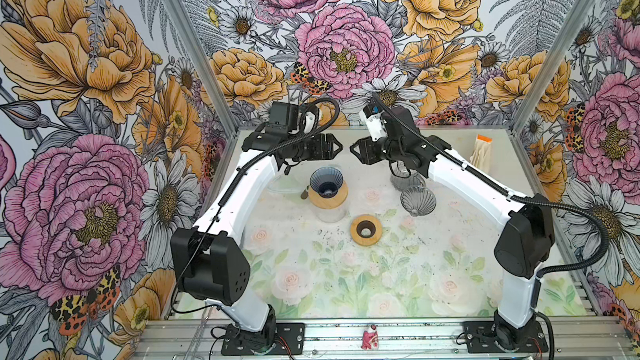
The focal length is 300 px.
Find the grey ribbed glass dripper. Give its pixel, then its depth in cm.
(418, 200), 97.6 cm
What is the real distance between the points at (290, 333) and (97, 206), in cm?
53.0
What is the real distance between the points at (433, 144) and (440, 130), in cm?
73.8
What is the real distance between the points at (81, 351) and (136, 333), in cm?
15.8
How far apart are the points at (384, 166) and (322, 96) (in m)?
0.36
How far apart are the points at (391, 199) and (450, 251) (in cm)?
25.0
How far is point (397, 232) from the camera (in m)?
0.94
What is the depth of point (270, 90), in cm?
114.2
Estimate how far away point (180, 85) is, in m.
0.93
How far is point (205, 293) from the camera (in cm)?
46.4
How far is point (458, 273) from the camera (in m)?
0.86
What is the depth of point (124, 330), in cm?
70.6
